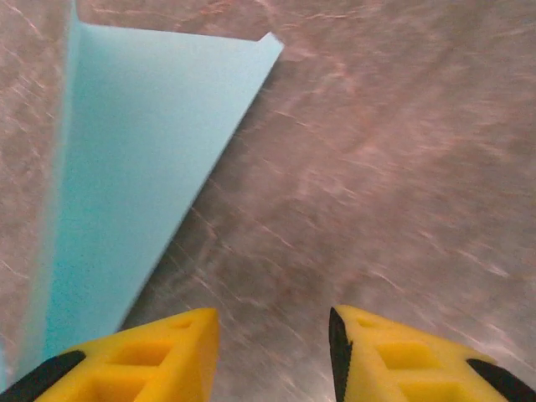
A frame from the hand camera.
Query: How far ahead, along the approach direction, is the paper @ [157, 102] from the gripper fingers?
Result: 8.3 centimeters
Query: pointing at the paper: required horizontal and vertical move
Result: 5.1 centimeters to the left, 4.8 centimeters up
